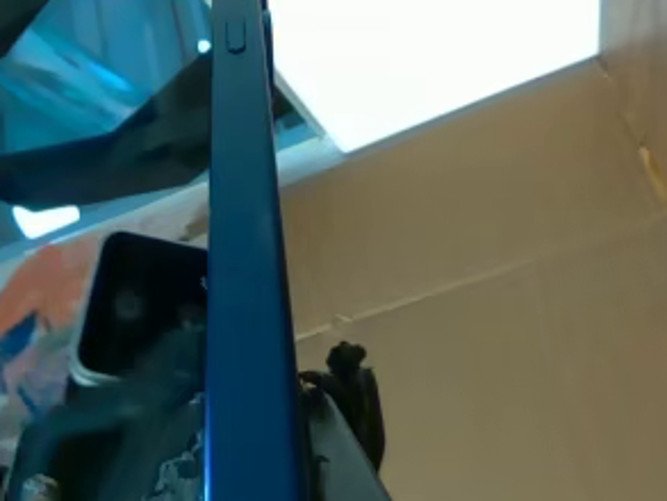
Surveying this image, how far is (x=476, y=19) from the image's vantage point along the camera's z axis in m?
0.825

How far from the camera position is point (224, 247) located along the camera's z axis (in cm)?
8.9

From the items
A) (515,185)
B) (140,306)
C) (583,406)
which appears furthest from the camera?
(515,185)

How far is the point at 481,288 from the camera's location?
0.951m

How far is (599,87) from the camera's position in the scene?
0.954 metres

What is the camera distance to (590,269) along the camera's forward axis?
91.9 cm

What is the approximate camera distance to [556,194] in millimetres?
945

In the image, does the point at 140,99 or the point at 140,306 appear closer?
the point at 140,306

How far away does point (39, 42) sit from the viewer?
754mm

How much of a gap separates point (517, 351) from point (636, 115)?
1.005 ft

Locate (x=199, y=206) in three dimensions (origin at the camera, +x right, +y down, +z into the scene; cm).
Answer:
(-19.6, -6.5, 106.0)

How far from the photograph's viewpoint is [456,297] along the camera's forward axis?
957 millimetres

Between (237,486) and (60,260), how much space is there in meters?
1.072

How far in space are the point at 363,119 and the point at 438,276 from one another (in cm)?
22.7

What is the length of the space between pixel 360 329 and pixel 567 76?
417mm

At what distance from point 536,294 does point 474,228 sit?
0.355 ft

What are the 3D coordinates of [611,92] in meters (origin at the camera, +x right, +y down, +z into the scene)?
(0.340, -0.197, 0.949)

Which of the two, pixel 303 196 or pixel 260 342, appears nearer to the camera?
pixel 260 342

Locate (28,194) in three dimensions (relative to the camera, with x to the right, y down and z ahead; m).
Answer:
(-0.443, -0.080, 1.025)

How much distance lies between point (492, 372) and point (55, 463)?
83.0cm

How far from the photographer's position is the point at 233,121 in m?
0.104

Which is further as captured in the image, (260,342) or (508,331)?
(508,331)

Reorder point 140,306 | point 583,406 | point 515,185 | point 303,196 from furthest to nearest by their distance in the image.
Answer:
point 303,196, point 515,185, point 583,406, point 140,306
